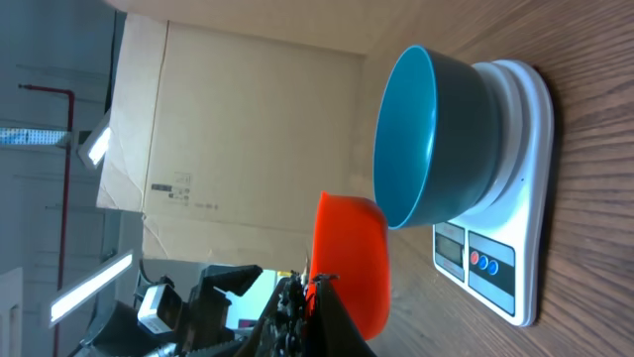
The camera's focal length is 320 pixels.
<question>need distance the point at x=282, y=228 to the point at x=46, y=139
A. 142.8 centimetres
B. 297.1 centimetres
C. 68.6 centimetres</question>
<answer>B</answer>
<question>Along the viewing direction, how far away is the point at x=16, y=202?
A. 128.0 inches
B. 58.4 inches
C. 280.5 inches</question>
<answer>A</answer>
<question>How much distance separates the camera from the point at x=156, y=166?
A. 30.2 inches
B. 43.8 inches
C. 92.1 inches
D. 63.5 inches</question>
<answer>B</answer>
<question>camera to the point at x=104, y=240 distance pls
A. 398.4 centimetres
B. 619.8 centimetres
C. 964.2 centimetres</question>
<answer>A</answer>
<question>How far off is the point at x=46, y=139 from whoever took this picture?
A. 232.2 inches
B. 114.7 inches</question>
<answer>B</answer>
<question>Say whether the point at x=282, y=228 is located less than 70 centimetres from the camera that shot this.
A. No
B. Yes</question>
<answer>A</answer>
